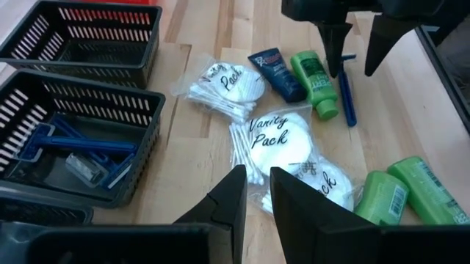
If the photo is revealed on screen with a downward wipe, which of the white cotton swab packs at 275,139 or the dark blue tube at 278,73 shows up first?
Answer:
The dark blue tube
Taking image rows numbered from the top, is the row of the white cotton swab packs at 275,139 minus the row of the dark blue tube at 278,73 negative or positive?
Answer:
Positive
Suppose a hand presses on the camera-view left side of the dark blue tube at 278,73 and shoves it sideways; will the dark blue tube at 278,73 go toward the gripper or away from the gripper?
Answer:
Away from the gripper
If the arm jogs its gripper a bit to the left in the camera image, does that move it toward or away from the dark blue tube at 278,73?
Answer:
Away from
